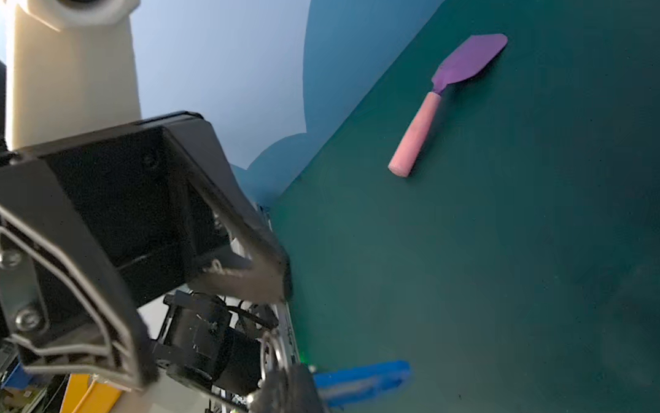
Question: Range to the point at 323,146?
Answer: 0.704 metres.

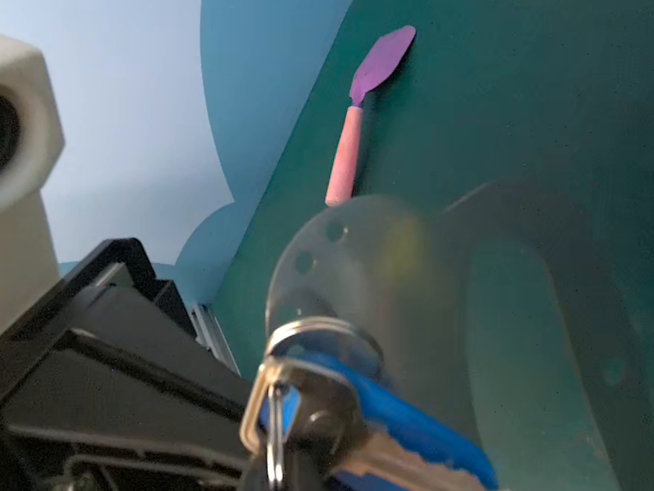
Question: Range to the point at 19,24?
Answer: 0.527 metres.

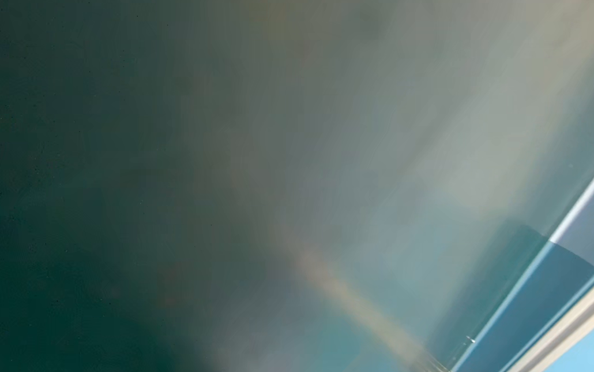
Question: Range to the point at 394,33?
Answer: 0.047 metres.

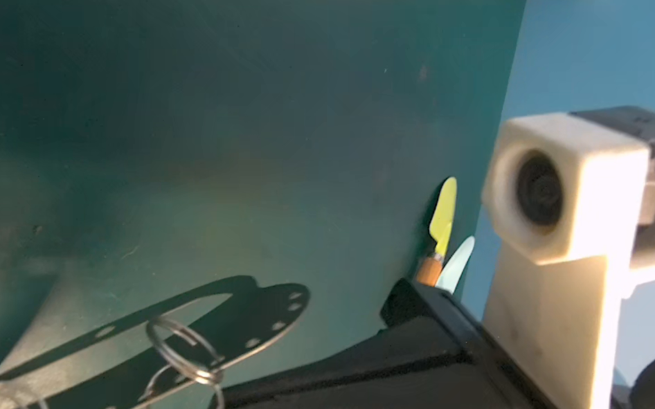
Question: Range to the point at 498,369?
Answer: 0.147 metres.

